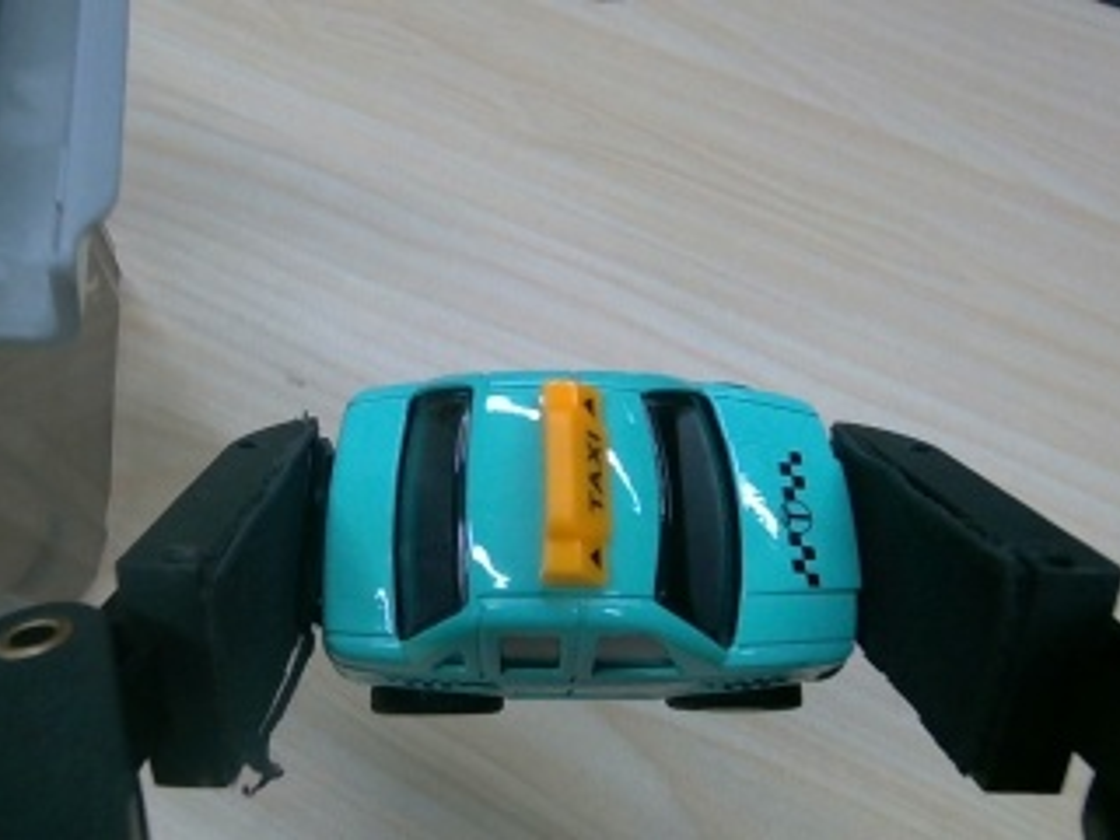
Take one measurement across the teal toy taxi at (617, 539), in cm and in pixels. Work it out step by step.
Real span ≈ 5.8 cm
Edges: (328, 545), (853, 535)
Apparent span = √((853 − 328)² + (545 − 535)²) = 525 px
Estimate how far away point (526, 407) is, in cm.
8.4
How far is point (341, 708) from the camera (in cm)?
17.0
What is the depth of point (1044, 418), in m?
0.218
